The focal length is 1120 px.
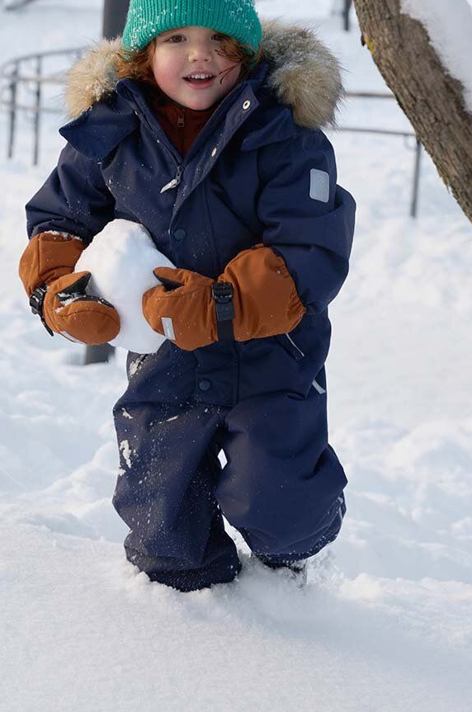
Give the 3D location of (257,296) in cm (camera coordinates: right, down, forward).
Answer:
(4, -12, 233)

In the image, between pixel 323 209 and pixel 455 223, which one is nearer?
pixel 323 209

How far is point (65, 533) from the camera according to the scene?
3.13m

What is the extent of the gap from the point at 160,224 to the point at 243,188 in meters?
0.22

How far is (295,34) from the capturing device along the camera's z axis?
8.63 feet

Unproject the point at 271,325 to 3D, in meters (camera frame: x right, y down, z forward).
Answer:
(0.08, -0.07, 2.38)

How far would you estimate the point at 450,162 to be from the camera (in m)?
2.37

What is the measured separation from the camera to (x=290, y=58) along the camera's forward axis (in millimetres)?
2538

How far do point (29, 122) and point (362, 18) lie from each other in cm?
1164

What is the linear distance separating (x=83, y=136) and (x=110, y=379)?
2.86 meters

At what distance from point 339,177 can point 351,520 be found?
18.7 ft

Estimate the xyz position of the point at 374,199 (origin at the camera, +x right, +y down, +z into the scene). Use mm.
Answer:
(1044, -1184, 8437)

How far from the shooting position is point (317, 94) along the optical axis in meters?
2.46

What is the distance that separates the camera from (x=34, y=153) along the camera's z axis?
33.4ft

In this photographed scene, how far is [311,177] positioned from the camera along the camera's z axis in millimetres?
2413

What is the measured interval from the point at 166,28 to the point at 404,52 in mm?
531

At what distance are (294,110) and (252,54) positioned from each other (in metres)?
0.20

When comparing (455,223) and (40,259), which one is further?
(455,223)

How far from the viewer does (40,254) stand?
2621 mm

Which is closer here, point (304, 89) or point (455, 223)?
point (304, 89)

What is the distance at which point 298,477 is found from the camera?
260 cm
